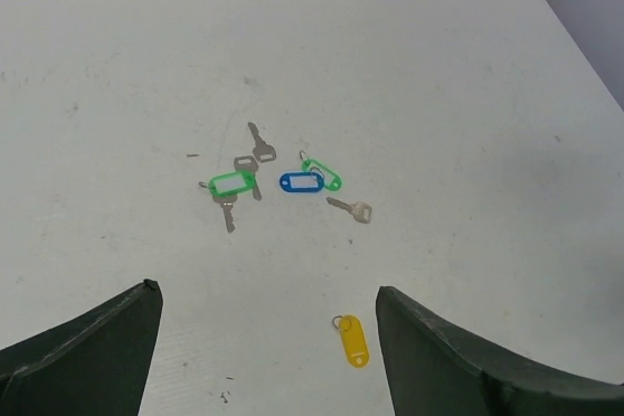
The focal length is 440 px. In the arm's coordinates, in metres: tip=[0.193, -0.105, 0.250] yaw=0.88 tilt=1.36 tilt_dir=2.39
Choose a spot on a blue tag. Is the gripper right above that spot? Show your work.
Blue tag: at (301, 181)
Where the gripper would land: (192, 391)
Offset right in the picture ≈ 0.093 m
Offset up in the picture ≈ 0.219 m
Picture right, in the arm's axes = (cos(yaw), sin(yaw)) = (cos(0.88), sin(0.88)) = (0.637, 0.771)
Picture up, in the arm's axes = (-sin(yaw), cos(yaw)) = (-0.771, 0.637)
Move = offset right × picture right + offset up × picture up = 0.093 × (0.637, 0.771) + 0.219 × (-0.771, 0.637) = (-0.110, 0.211) m
Goal = tip + move = (0.193, -0.105) + (-0.110, 0.211) = (0.083, 0.106) m
Distance to move = √((-0.110)² + 0.211²) = 0.238 m
Lined up (within 0.02 m)? 0.238 ≥ 0.02, so no
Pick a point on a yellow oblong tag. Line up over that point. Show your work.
Yellow oblong tag: at (351, 328)
Where the gripper would land: (192, 391)
Offset right in the picture ≈ 0.143 m
Offset up in the picture ≈ 0.065 m
Picture right, in the arm's axes = (cos(yaw), sin(yaw)) = (cos(0.88), sin(0.88)) = (0.637, 0.771)
Picture up, in the arm's axes = (-sin(yaw), cos(yaw)) = (-0.771, 0.637)
Move = offset right × picture right + offset up × picture up = 0.143 × (0.637, 0.771) + 0.065 × (-0.771, 0.637) = (0.041, 0.152) m
Goal = tip + move = (0.193, -0.105) + (0.041, 0.152) = (0.234, 0.047) m
Distance to move = √(0.041² + 0.152²) = 0.157 m
Already lined up (within 0.02 m)? 0.157 ≥ 0.02, so no
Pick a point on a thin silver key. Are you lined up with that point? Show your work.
Thin silver key: at (361, 210)
Where the gripper would land: (192, 391)
Offset right in the picture ≈ 0.161 m
Offset up in the picture ≈ 0.194 m
Picture right, in the arm's axes = (cos(yaw), sin(yaw)) = (cos(0.88), sin(0.88)) = (0.637, 0.771)
Picture up, in the arm's axes = (-sin(yaw), cos(yaw)) = (-0.771, 0.637)
Move = offset right × picture right + offset up × picture up = 0.161 × (0.637, 0.771) + 0.194 × (-0.771, 0.637) = (-0.047, 0.248) m
Goal = tip + move = (0.193, -0.105) + (-0.047, 0.248) = (0.146, 0.143) m
Distance to move = √((-0.047)² + 0.248²) = 0.252 m
Lined up (within 0.02 m)? 0.252 ≥ 0.02, so no
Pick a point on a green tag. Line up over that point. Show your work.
Green tag: at (227, 185)
Where the gripper would land: (192, 391)
Offset right in the picture ≈ 0.014 m
Offset up in the picture ≈ 0.198 m
Picture right, in the arm's axes = (cos(yaw), sin(yaw)) = (cos(0.88), sin(0.88)) = (0.637, 0.771)
Picture up, in the arm's axes = (-sin(yaw), cos(yaw)) = (-0.771, 0.637)
Move = offset right × picture right + offset up × picture up = 0.014 × (0.637, 0.771) + 0.198 × (-0.771, 0.637) = (-0.144, 0.137) m
Goal = tip + move = (0.193, -0.105) + (-0.144, 0.137) = (0.049, 0.032) m
Distance to move = √((-0.144)² + 0.137²) = 0.199 m
Already lined up (within 0.02 m)? 0.199 ≥ 0.02, so no
